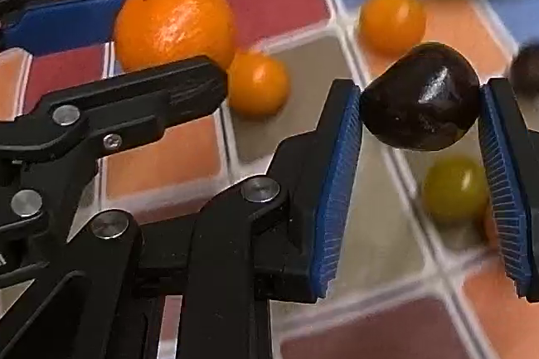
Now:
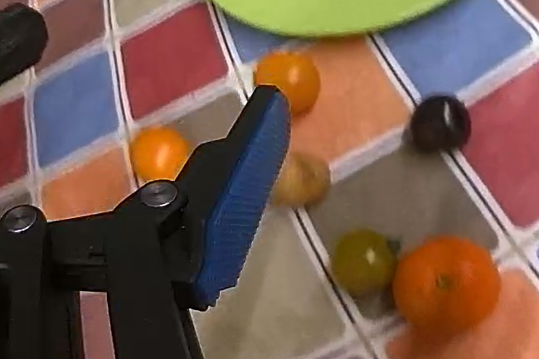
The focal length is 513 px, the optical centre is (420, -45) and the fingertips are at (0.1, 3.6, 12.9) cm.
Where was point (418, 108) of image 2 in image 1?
[517, 58]
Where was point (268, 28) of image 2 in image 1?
out of view
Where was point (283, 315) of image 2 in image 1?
[360, 244]
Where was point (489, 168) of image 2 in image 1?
out of view
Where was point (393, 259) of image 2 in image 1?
[487, 189]
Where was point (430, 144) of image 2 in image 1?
[531, 86]
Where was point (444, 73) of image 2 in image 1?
out of view
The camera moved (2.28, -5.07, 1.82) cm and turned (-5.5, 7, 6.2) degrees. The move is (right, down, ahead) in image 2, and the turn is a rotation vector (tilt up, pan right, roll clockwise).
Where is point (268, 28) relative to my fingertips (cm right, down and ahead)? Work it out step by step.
Same point in image 1: out of view, so can't triangulate
Estimated depth ≈ 26.3 cm
Right of the camera ≈ -8.1 cm
Down from the camera ≈ 3.9 cm
Offset = (right, down, depth) - fingertips = (-8.1, 3.9, 26.3) - (0.1, 3.6, 12.9) = (-8.2, 0.3, 13.4) cm
Between the fingers? no
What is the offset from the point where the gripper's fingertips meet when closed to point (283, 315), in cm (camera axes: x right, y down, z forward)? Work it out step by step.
Same point in image 1: (360, 244)
Lens distortion: too large to triangulate
Estimated depth ≈ 17.4 cm
Right of the camera ≈ -5.9 cm
Down from the camera ≈ 15.4 cm
Offset = (right, down, depth) - fingertips = (-5.9, 15.4, 17.4) - (0.1, 3.6, 12.9) = (-6.0, 11.8, 4.5) cm
Between the fingers? no
